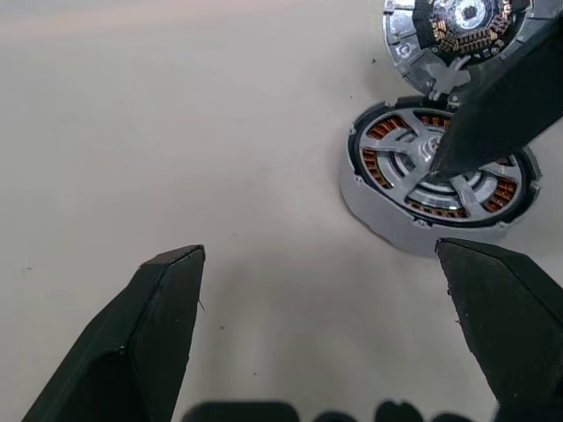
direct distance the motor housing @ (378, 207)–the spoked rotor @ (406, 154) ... 0.035 m
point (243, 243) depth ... 0.161 m
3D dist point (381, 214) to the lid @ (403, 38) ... 0.097 m
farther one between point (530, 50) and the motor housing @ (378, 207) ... the motor housing @ (378, 207)
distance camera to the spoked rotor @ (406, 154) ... 0.175 m
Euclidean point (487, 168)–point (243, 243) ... 0.123 m
